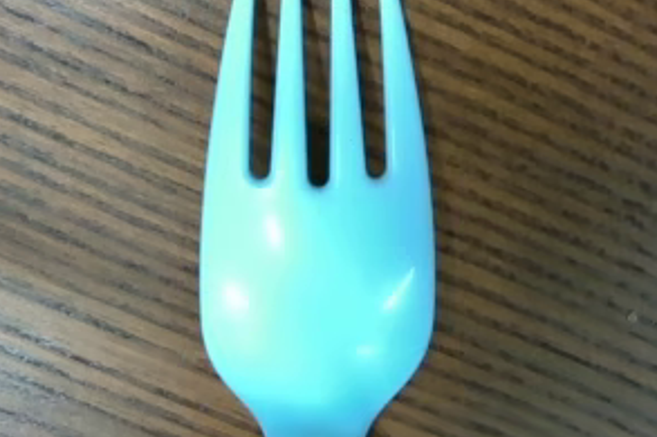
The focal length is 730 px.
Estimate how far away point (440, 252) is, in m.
0.090
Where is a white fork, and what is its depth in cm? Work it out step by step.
Pixel: (317, 252)
Edges: (200, 294), (433, 294)
Span in pixels = 433 - 200 = 233 px
Real span ≈ 2.6 cm
Depth = focal length * real span / span in pixels = 730 * 2.6 / 233 = 8.1 cm
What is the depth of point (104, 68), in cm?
8.4
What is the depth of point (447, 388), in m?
0.095
